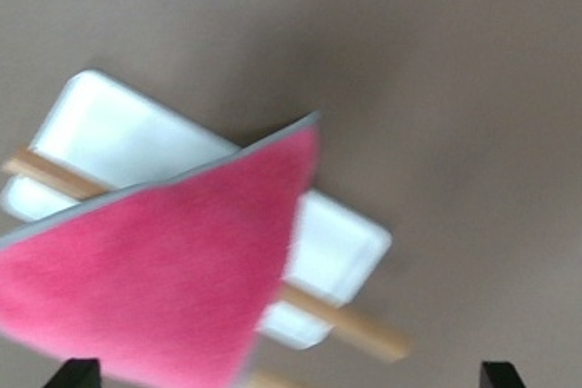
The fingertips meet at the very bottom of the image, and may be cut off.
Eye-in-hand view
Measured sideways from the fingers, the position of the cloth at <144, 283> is 0.08 meters left.
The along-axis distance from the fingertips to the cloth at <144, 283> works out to 0.14 meters.
